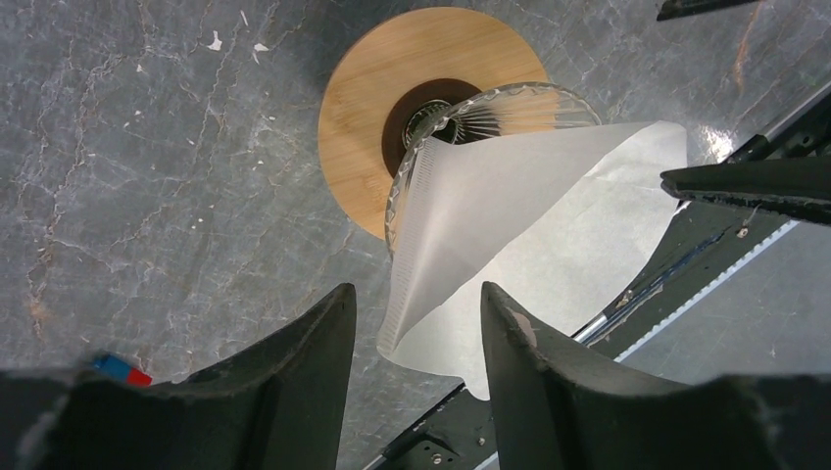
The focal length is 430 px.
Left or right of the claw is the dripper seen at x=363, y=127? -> left
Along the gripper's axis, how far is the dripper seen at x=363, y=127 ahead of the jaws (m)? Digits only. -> 0.084
